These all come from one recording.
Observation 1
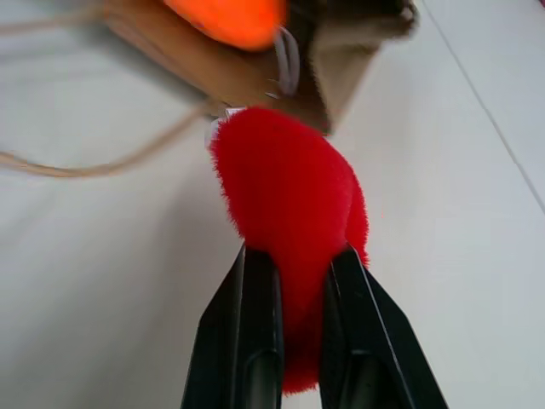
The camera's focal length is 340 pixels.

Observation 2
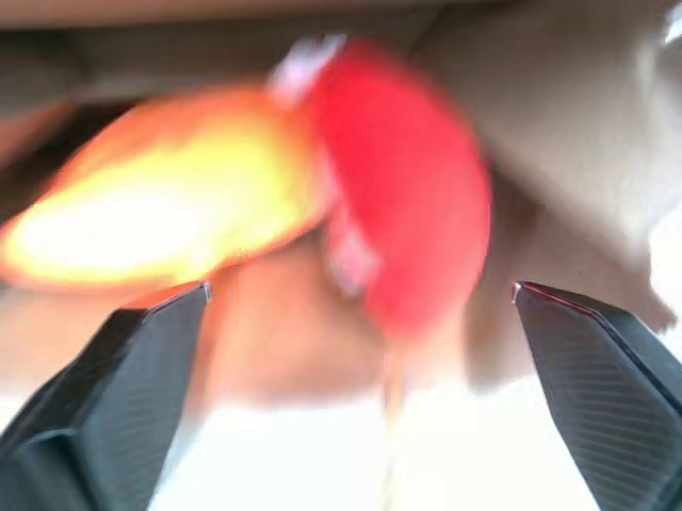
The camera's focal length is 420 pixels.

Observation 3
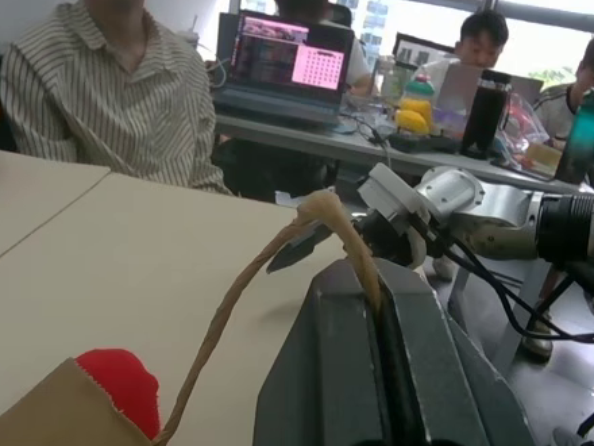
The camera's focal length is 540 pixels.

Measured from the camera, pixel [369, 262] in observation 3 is 8cm away.
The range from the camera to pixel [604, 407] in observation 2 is 7cm.
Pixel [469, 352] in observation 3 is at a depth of 7cm.
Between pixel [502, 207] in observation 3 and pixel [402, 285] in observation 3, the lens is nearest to pixel [402, 285] in observation 3.
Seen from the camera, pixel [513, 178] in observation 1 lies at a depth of 27cm.
